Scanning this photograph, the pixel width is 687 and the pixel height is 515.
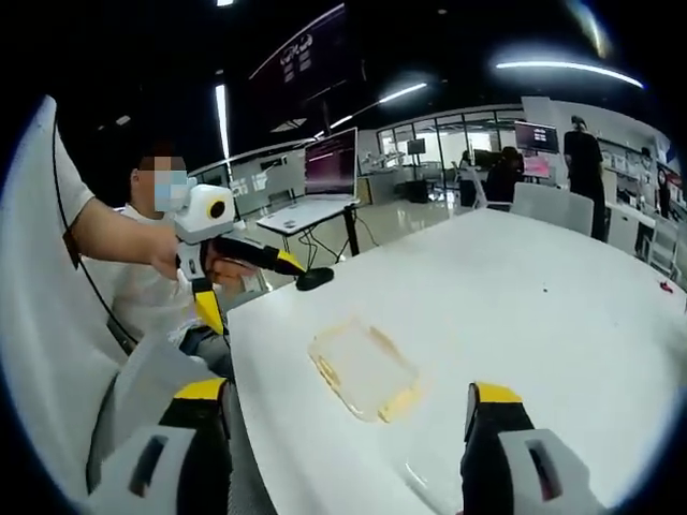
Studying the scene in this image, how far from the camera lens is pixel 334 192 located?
74.7cm

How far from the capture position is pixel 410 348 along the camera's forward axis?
1.074 feet

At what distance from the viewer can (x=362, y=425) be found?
0.753ft

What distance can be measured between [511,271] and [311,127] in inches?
221.33

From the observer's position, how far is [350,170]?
2.162ft

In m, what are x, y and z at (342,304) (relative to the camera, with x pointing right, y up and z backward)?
(-0.003, -0.065, -0.472)

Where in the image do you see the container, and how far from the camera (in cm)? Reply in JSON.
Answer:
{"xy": [360, 368], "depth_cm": 31.2}

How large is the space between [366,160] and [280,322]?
546.6 cm

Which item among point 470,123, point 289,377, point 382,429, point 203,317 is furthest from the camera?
point 470,123

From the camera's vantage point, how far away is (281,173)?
4.827m

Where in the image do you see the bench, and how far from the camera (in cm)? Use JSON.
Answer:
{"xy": [536, 310], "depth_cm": 30.9}

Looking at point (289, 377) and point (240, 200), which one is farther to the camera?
point (240, 200)

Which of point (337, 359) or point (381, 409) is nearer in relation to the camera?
point (381, 409)

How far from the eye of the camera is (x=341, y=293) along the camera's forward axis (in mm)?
510

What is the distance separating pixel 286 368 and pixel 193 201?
0.282m

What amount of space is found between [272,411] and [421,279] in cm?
40.5

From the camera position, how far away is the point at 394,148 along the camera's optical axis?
501.9 cm

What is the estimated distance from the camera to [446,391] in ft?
0.799

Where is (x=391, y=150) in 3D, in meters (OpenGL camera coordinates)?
(1.183, 3.112, -5.066)
